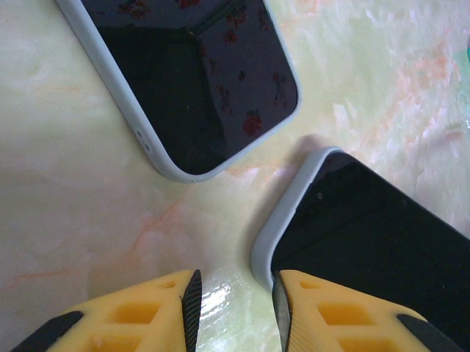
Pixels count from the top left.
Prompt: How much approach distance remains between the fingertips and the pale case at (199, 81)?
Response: The pale case at (199, 81): 1.2 inches.

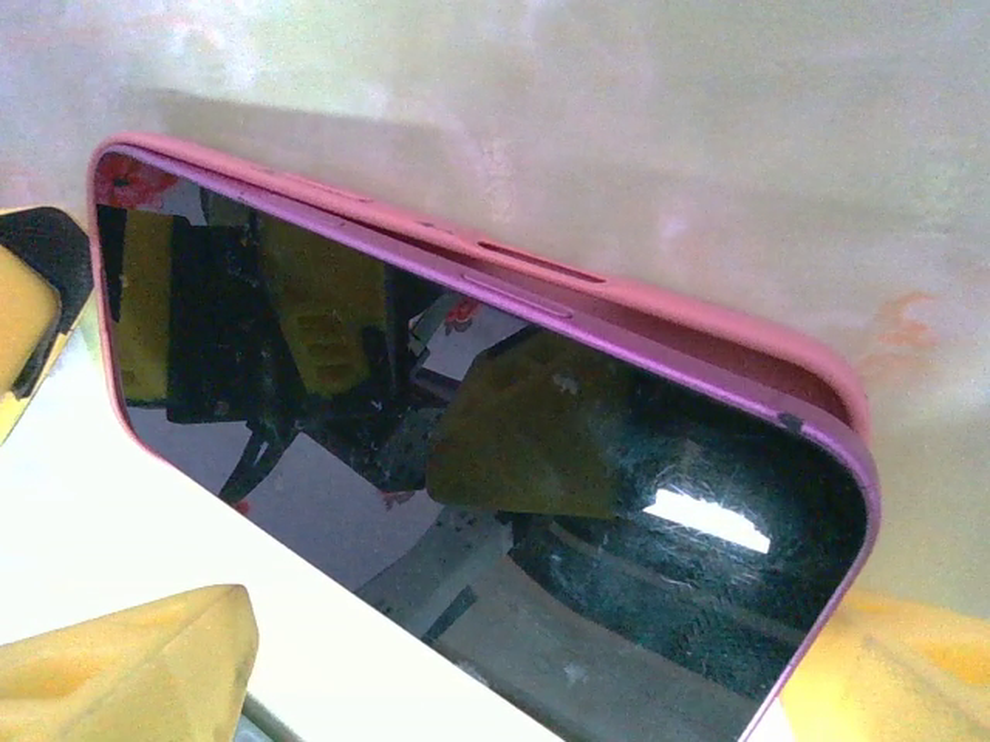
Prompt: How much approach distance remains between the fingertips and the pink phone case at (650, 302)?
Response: The pink phone case at (650, 302): 0.7 inches.

